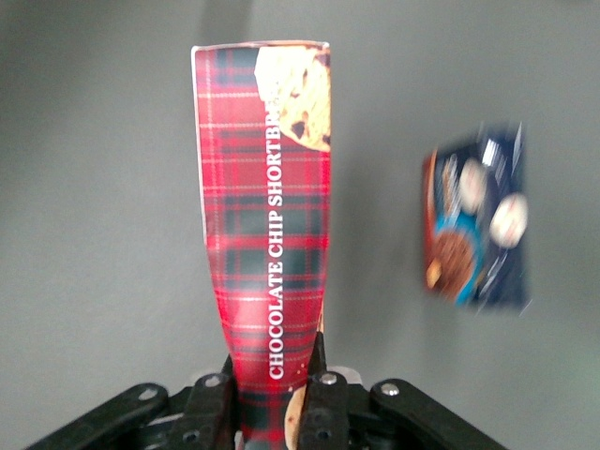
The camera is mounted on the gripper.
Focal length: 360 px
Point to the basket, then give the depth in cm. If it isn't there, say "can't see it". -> can't see it
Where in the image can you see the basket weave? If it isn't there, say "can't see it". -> can't see it
Give the pixel coordinates of the box. If it isn't there, say "can't see it". -> [266, 225]
